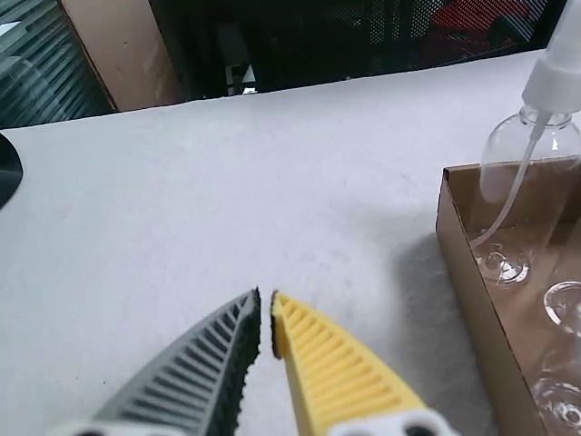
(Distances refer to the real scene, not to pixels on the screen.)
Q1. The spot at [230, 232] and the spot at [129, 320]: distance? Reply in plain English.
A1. Estimated: 9.1 cm.

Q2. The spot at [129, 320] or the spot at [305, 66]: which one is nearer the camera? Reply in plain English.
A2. The spot at [129, 320], I think.

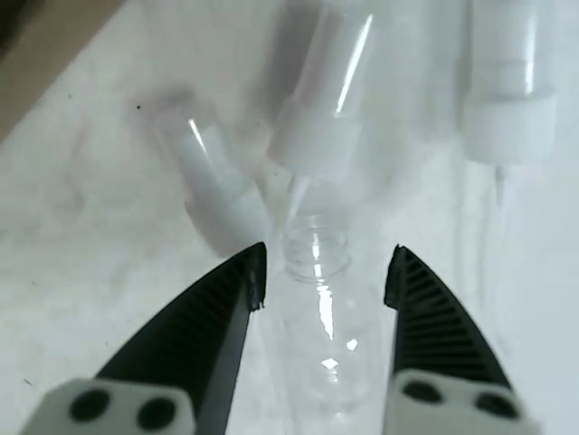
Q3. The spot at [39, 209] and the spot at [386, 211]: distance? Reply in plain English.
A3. Estimated: 11.6 cm.

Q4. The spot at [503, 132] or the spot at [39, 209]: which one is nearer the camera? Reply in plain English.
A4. The spot at [503, 132], I think.

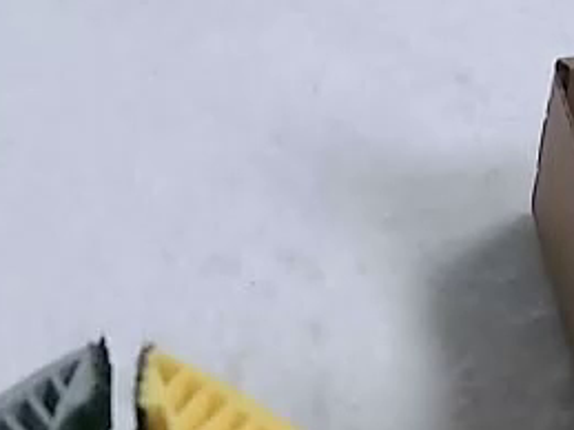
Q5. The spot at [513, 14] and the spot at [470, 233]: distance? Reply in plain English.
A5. Estimated: 10.3 cm.

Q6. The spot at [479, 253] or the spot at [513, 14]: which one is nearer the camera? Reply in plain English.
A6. The spot at [479, 253], I think.

